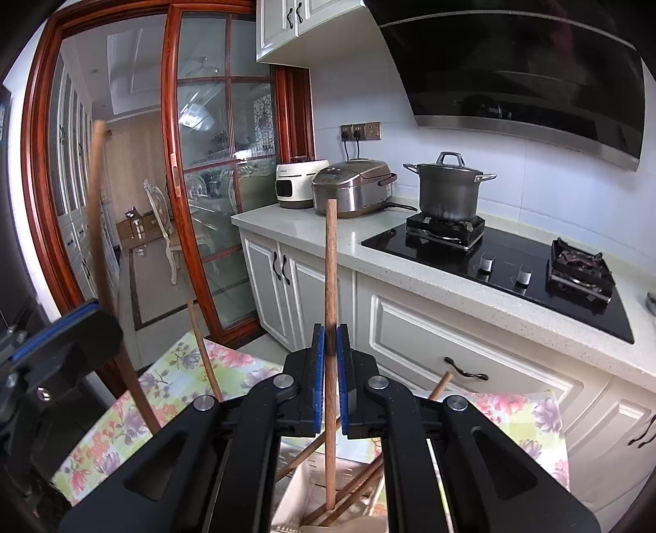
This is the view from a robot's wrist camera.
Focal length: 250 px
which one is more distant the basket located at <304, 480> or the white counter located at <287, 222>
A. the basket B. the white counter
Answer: B.
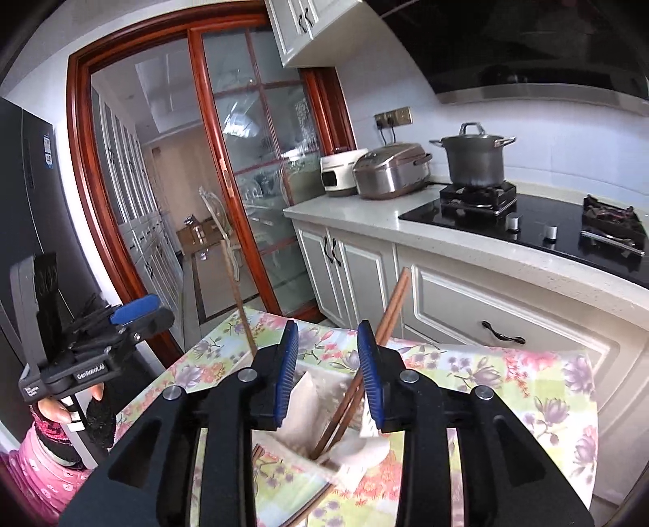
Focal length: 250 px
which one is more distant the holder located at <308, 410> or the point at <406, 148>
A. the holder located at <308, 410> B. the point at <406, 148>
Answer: B.
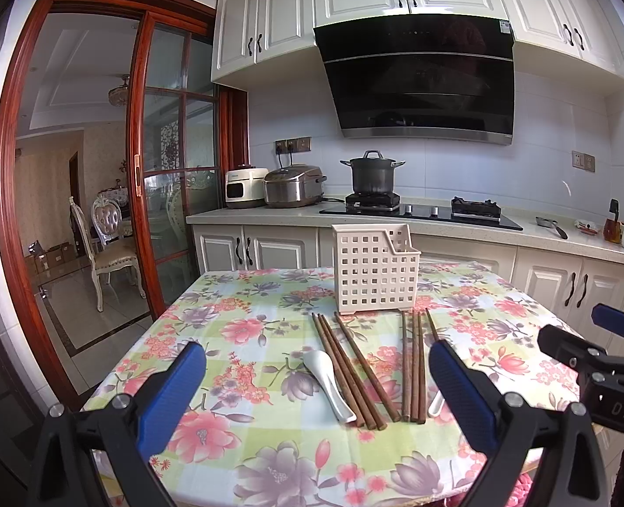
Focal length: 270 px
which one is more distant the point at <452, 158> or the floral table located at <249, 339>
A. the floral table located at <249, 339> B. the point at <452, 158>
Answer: B.
